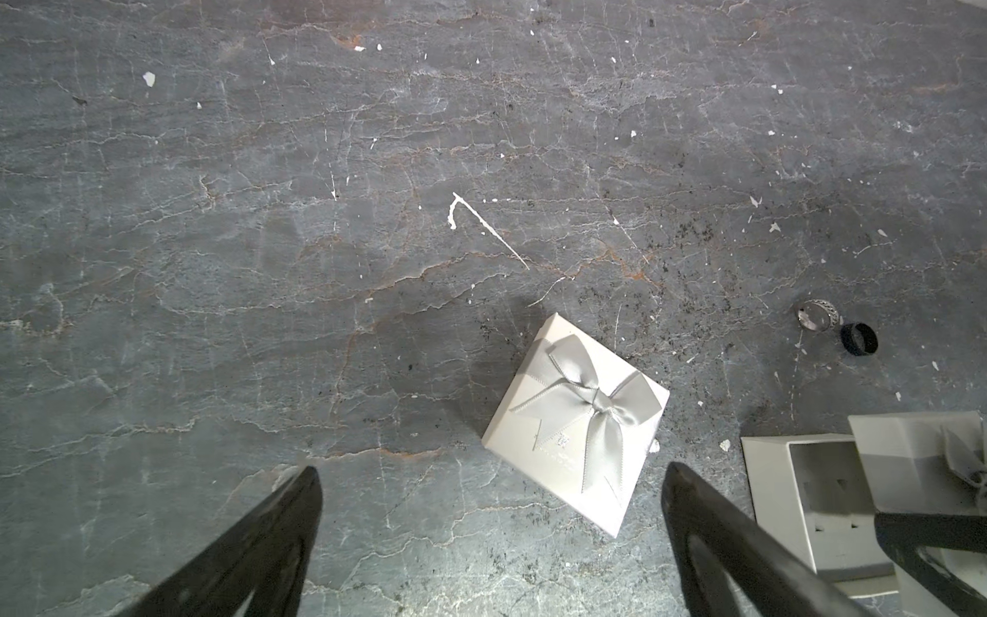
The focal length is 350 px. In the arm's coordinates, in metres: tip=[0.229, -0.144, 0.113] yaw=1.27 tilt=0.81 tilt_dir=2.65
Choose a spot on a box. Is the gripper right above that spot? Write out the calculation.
Box: pixel (550, 461)
Going straight down, the gripper lands at: (457, 455)
Gap right in the picture ≈ 0.042 m
Gap up in the picture ≈ -0.001 m
Picture right, in the arm's axes = (cos(yaw), sin(yaw)) = (cos(1.27), sin(1.27)) = (0.296, 0.955)
Picture up, in the arm's axes = (-sin(yaw), cos(yaw)) = (-0.955, 0.296)
Move = gap right × picture right + gap up × picture up = 0.042 × (0.296, 0.955) + (-0.001) × (-0.955, 0.296) = (0.013, 0.040) m
Goal = tip + move = (0.229, -0.144) + (0.013, 0.040) = (0.242, -0.104) m
Distance to move = √(0.013² + 0.040²) = 0.042 m
Lined up (within 0.02 m)? 0.042 ≥ 0.02, so no
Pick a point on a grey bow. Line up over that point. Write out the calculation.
Grey bow: pixel (570, 397)
Going straight down, the gripper lands at: (457, 455)
Gap right in the picture ≈ 0.053 m
Gap up in the picture ≈ 0.027 m
Picture right, in the arm's axes = (cos(yaw), sin(yaw)) = (cos(1.27), sin(1.27)) = (0.296, 0.955)
Picture up, in the arm's axes = (-sin(yaw), cos(yaw)) = (-0.955, 0.296)
Move = gap right × picture right + gap up × picture up = 0.053 × (0.296, 0.955) + 0.027 × (-0.955, 0.296) = (-0.010, 0.059) m
Goal = tip + move = (0.229, -0.144) + (-0.010, 0.059) = (0.219, -0.085) m
Distance to move = √((-0.010)² + 0.059²) = 0.060 m
Lined up already (within 0.02 m)? 0.060 ≥ 0.02, so no
